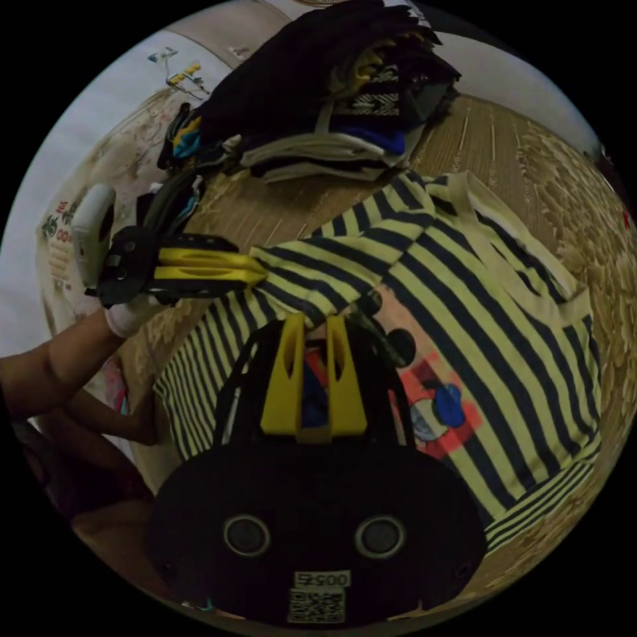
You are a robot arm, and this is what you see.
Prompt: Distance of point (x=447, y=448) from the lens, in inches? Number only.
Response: 6.6

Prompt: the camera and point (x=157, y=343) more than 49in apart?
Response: No.

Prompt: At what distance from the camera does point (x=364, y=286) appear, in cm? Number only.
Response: 25.3

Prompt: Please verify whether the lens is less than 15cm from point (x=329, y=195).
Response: No.

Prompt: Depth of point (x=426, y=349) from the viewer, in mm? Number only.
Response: 208

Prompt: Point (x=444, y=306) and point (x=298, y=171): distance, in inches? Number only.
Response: 16.0

